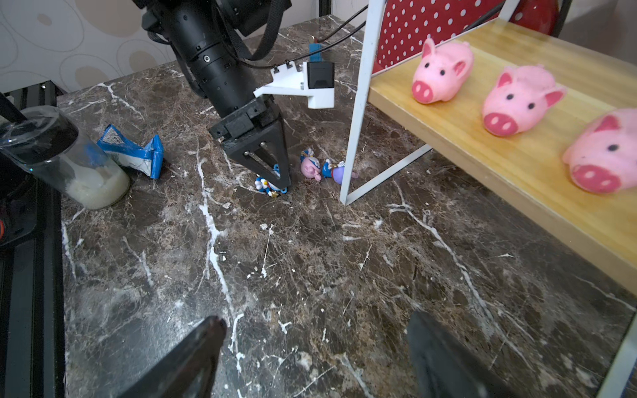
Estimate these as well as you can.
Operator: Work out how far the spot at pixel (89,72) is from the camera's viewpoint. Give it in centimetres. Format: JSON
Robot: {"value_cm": 50.7}
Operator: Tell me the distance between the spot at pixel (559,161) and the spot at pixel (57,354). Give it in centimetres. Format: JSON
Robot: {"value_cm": 43.5}
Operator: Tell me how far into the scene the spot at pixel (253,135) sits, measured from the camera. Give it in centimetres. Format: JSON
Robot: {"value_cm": 24.7}
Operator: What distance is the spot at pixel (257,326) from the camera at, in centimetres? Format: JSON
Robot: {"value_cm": 22.7}
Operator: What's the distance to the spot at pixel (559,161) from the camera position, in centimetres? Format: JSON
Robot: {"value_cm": 12.8}
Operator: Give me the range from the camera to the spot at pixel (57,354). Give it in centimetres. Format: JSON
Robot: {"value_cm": 21.7}
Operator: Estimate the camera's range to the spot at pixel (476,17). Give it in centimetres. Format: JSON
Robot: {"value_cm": 26.8}
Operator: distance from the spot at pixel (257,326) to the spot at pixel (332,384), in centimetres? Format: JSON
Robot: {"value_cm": 8.7}
